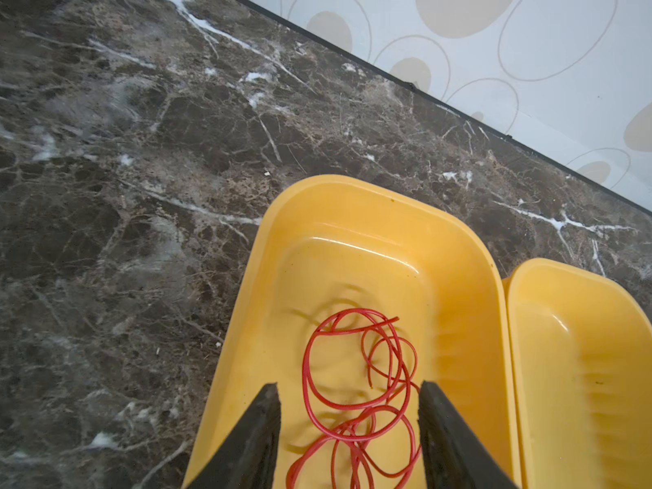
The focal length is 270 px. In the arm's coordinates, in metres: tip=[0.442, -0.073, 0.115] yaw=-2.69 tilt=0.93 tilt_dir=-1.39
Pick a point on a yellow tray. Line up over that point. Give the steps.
Yellow tray: at (342, 271)
Going straight down, the gripper lands at: (297, 390)
Error right in the image ~ 0.032 m
Error up in the image ~ 0.078 m
Image right, in the arm's axes = (cos(yaw), sin(yaw)) = (cos(-2.69), sin(-2.69)) = (-0.900, -0.436)
Image up, in the arm's axes = (-sin(yaw), cos(yaw)) = (0.436, -0.900)
Move = error right * image right + error up * image up = 0.032 * (-0.900, -0.436) + 0.078 * (0.436, -0.900) = (0.005, -0.084) m
Target = tip + move = (0.442, -0.073) + (0.005, -0.084) = (0.447, -0.157) m
Length of the move = sqrt(0.005**2 + (-0.084)**2) = 0.084 m
Lined up before moving (within 0.02 m)? 0.084 >= 0.02, so no
